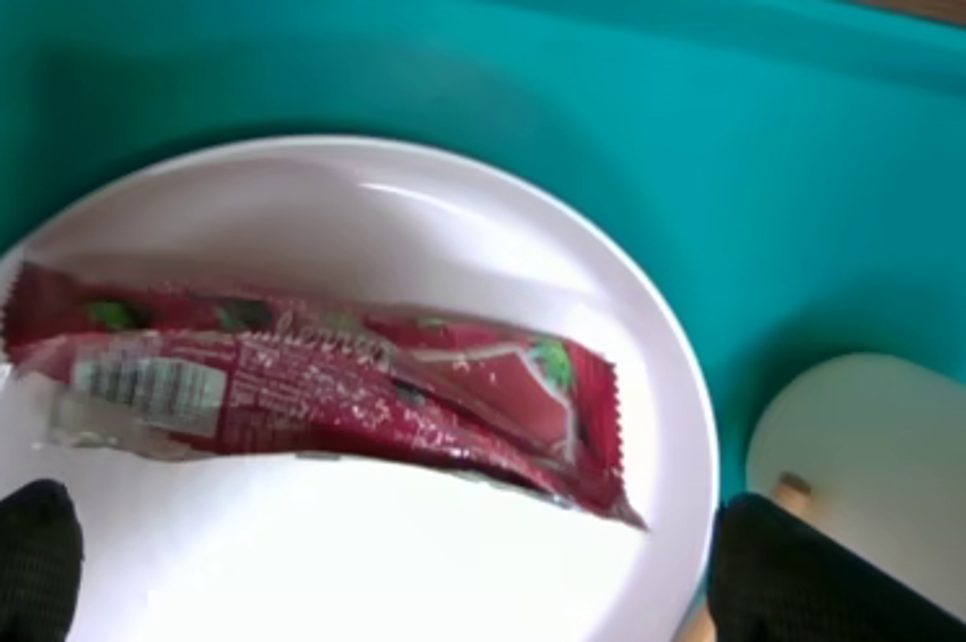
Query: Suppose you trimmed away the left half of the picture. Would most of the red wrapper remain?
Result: no
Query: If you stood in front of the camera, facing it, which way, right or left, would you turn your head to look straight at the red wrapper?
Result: right
